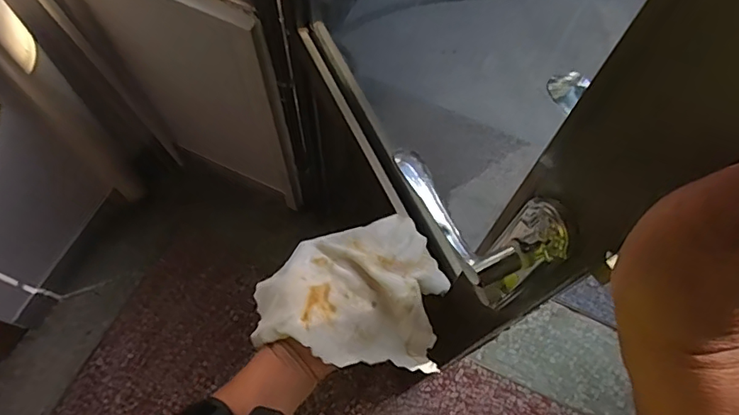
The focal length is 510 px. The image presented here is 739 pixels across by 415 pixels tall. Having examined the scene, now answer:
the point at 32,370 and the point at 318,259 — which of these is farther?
the point at 32,370

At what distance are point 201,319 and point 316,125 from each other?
69.2 centimetres

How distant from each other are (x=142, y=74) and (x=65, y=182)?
0.326m

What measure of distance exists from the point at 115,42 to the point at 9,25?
1.064 ft

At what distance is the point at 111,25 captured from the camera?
45.54 inches

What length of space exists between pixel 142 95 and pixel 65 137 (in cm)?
24.0

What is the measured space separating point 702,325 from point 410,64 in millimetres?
1942

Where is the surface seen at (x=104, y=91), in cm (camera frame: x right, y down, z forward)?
(-66.5, -29.3, 127.6)

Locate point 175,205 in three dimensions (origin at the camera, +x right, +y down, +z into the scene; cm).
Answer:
(-56.9, -0.7, 148.9)

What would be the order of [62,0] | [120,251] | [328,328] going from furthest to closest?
[120,251], [62,0], [328,328]

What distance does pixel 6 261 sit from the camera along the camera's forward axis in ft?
3.872

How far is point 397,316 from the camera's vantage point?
515 millimetres

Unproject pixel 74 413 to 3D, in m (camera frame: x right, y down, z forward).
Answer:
(-0.754, 0.526, 1.296)

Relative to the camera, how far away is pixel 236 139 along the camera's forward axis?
149.1 cm

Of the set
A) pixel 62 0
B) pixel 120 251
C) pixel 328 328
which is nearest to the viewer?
pixel 328 328

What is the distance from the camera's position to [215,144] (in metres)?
1.490

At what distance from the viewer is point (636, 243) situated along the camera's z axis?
18.1 cm

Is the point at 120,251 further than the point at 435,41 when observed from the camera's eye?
No

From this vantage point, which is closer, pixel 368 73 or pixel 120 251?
pixel 120 251

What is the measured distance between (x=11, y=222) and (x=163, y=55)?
0.522 m

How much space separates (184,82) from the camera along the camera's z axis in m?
1.341

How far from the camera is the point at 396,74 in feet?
6.658

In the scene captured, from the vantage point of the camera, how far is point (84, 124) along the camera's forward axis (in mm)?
1197
